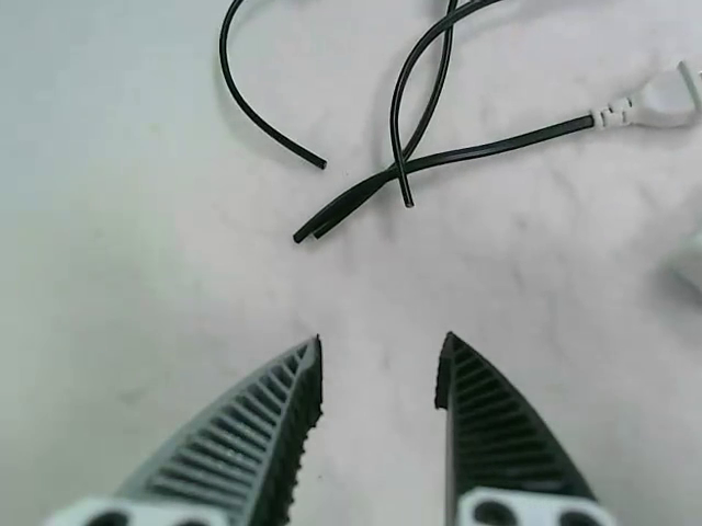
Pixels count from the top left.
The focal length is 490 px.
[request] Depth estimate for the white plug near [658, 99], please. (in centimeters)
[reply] That's 18 centimeters.
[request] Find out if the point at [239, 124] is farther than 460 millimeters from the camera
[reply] No.
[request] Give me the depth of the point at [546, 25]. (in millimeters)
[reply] The point at [546, 25] sits about 210 millimeters away.
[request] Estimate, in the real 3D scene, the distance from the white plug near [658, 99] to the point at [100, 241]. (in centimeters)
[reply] ~24 centimeters
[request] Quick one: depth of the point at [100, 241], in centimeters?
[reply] 23 centimeters.
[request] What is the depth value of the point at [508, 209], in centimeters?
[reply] 19 centimeters or so.
